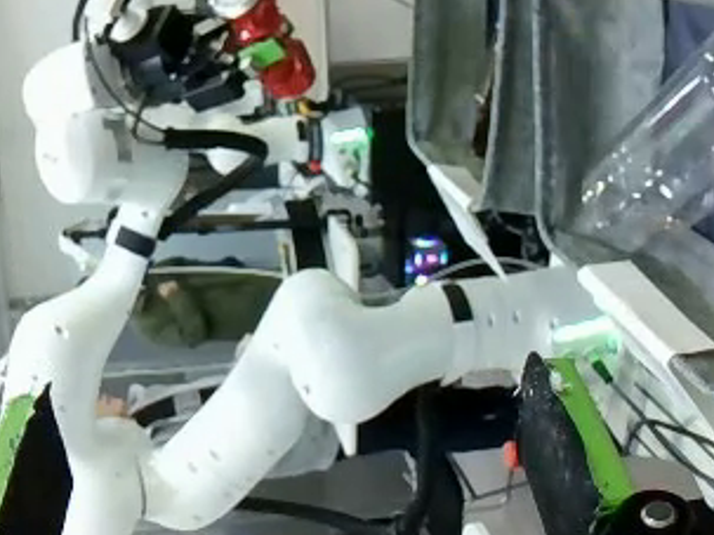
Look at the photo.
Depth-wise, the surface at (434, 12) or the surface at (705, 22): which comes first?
the surface at (705, 22)
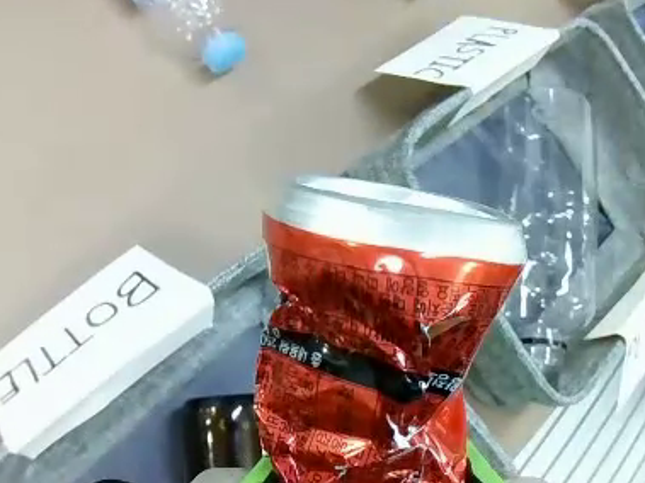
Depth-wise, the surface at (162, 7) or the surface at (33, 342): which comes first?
the surface at (33, 342)
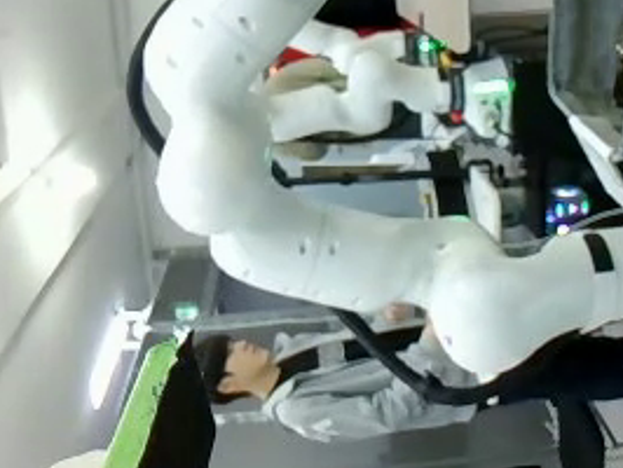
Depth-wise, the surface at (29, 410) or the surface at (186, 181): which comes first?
the surface at (186, 181)
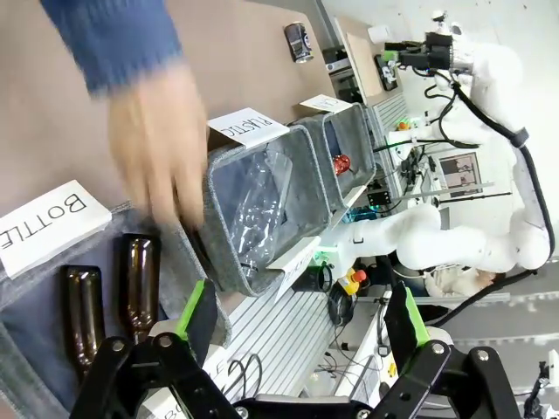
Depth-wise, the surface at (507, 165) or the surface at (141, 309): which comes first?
the surface at (141, 309)
